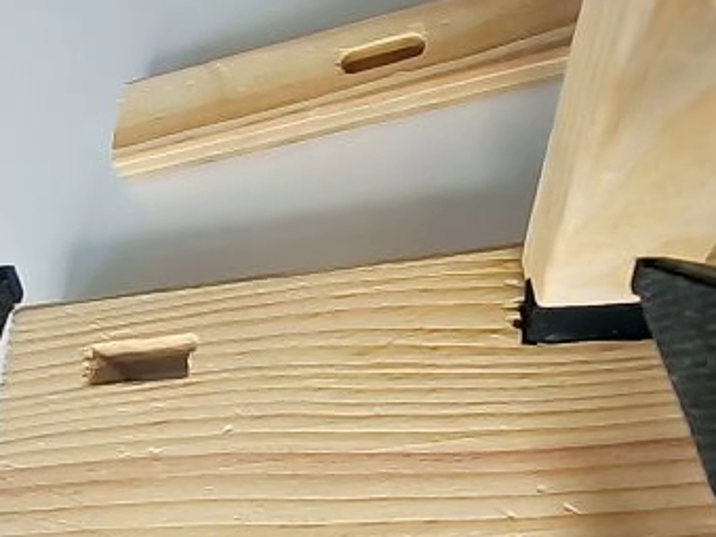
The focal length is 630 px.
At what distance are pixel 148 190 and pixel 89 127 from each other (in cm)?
4.7

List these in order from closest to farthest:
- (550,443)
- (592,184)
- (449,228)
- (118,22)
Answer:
1. (592,184)
2. (550,443)
3. (449,228)
4. (118,22)

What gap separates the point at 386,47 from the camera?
233mm

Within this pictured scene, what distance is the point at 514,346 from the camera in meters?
0.18

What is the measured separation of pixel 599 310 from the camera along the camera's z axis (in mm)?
177

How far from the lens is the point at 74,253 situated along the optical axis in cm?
24.7

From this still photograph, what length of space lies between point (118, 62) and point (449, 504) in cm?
22.8

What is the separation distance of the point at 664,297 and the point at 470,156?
15.1 centimetres

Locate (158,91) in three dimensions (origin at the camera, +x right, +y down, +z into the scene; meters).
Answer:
(-0.077, -0.069, 0.239)

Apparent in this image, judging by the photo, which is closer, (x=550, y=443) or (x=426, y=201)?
(x=550, y=443)

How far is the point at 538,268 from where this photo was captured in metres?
0.17

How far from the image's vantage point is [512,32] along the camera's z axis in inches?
8.67

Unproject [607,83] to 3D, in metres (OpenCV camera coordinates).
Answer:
(0.043, -0.032, 0.113)

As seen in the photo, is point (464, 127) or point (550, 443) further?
point (464, 127)

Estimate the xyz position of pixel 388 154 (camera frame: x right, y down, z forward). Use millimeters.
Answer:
(11, -43, 238)

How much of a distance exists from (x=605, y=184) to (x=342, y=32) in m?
0.14

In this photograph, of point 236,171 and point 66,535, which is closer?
point 66,535

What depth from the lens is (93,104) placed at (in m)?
0.27

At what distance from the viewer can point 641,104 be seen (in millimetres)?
115

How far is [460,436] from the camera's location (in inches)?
6.96

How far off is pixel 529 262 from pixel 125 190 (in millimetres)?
163

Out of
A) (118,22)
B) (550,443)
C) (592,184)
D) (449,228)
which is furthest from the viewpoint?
(118,22)

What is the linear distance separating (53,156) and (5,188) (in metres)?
0.03
